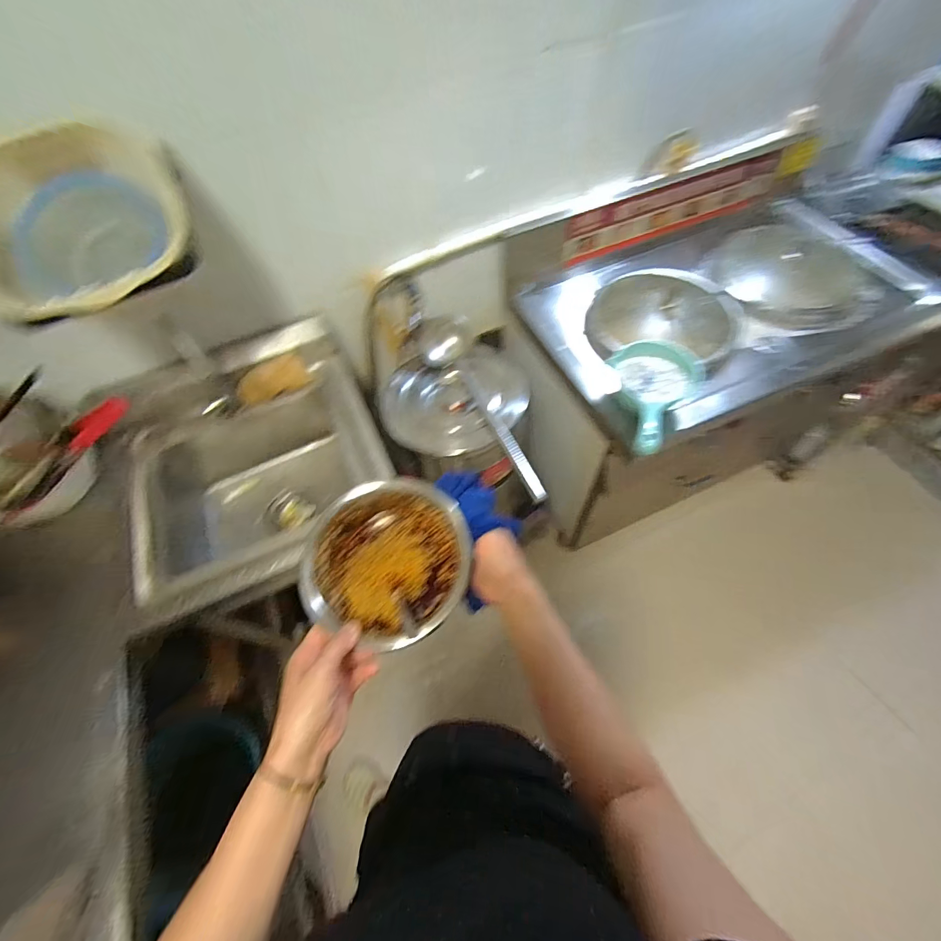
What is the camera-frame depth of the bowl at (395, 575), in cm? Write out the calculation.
Edge pixels: (385, 481), (385, 652)
Real size parallel to the image plane ≈ 18.9 cm
Size in pixels = 652 - 481 = 171 px
Focal length ≈ 410 px
Distance from the camera = focal length × real size / size in pixels = 410 × 18.9 / 171 = 45.3 cm
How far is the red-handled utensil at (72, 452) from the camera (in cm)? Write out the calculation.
Edge pixels: (122, 397), (0, 519)
Real size parallel to the image plane ≈ 31.2 cm
Size in pixels = √((122 - 0)² + (519 - 397)²) = 173 px
Distance from the camera = focal length × real size / size in pixels = 410 × 31.2 / 173 = 73.9 cm
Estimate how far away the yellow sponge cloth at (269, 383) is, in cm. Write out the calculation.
Edge pixels: (236, 394), (308, 366)
Real size parallel to the image plane ≈ 17.2 cm
Size in pixels = √((308 - 236)² + (394 - 366)²) = 77 px
Distance from the camera = focal length × real size / size in pixels = 410 × 17.2 / 77 = 91.6 cm
